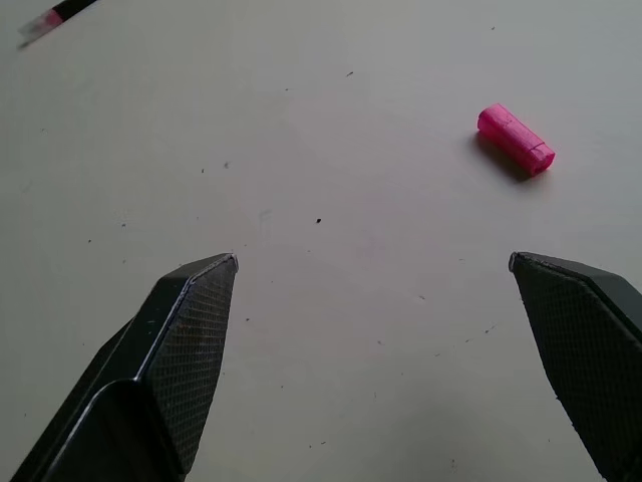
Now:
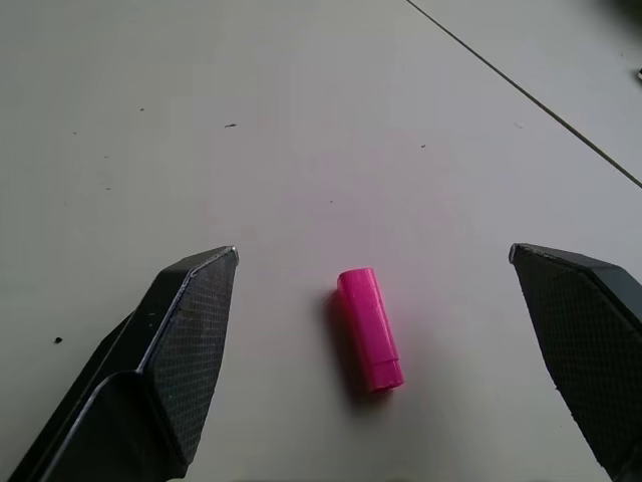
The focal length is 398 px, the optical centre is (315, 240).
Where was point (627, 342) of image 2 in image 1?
on the gripper
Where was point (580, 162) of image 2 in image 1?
out of view
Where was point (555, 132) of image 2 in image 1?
out of view
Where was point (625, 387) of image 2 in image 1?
on the gripper
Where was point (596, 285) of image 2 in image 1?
on the gripper
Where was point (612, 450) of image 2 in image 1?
on the gripper
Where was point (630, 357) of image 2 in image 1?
on the gripper
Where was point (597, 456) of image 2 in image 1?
on the gripper
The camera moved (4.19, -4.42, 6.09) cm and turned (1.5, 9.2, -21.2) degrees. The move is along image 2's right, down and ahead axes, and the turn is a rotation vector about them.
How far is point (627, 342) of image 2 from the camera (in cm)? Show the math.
Same point in image 1: it moves with the camera, so can't triangulate
Depth by eye ~ 6.1 cm
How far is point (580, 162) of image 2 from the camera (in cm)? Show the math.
Same point in image 1: out of view, so can't triangulate
Depth by eye ~ 18.1 cm
